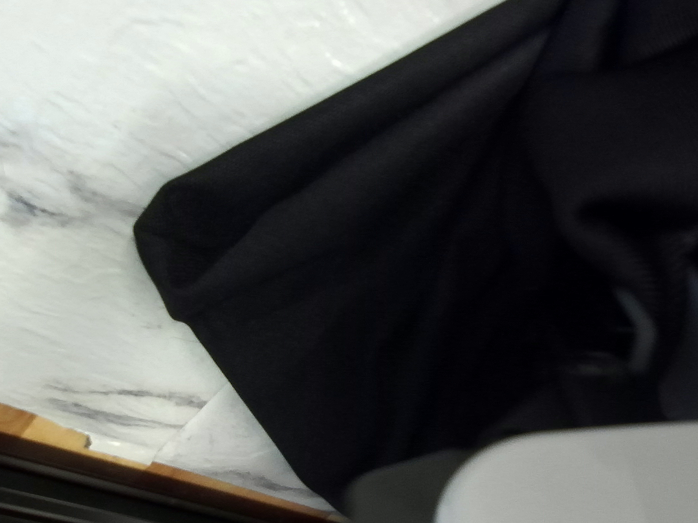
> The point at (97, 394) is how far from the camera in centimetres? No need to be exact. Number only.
21
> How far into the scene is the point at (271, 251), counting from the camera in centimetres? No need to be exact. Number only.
18
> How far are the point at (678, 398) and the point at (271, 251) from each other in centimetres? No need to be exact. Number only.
10
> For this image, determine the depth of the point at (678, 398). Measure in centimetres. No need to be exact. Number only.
15
